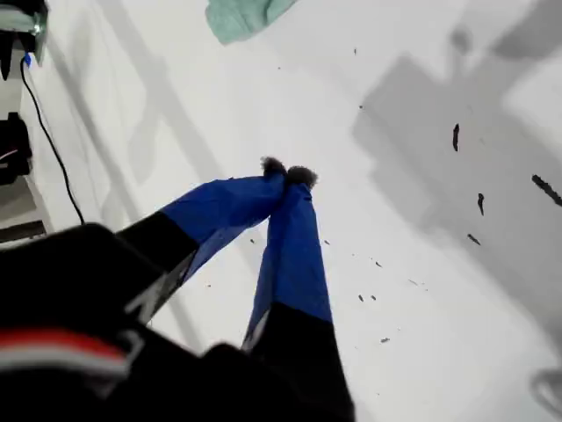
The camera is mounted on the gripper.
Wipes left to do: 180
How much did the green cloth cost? The photo can't show what the green cloth cost.
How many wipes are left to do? There are 180 wipes left to do.
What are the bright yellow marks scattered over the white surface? The marks scattered over the white surface are dark, not bright yellow.
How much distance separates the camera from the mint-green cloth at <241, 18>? about 24.6 centimetres
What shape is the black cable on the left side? Long, thin and gently curved
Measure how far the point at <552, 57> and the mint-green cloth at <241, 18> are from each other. about 16.3 centimetres
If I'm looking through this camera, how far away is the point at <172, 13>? about 31.4 centimetres
